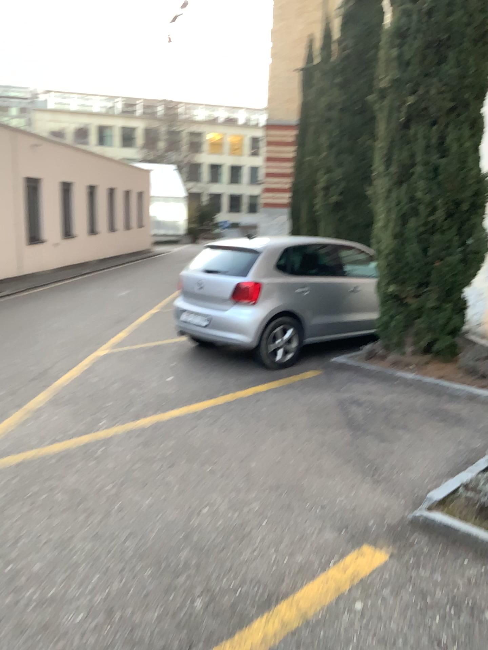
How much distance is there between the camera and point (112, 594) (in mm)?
2354

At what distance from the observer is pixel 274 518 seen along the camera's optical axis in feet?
9.83

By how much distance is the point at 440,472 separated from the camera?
3.58 meters

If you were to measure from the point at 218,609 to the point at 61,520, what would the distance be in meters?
1.12

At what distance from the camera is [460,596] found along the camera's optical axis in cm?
239

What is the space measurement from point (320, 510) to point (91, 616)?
137cm

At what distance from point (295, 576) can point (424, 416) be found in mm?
2682

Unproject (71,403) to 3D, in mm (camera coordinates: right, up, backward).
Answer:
(-1541, -771, -4875)

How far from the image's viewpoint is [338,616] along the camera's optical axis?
2.25 meters

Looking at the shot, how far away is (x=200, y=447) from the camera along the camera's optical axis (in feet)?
13.0

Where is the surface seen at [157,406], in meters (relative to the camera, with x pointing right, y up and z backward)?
(-0.77, -0.80, -4.89)

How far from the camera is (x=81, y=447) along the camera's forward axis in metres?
3.93

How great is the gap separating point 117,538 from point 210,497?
63 cm

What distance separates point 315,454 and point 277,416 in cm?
86

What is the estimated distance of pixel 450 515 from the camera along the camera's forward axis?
2.93 m

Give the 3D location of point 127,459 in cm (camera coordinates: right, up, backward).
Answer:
(-79, -97, -371)

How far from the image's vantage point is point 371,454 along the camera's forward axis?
12.7 ft
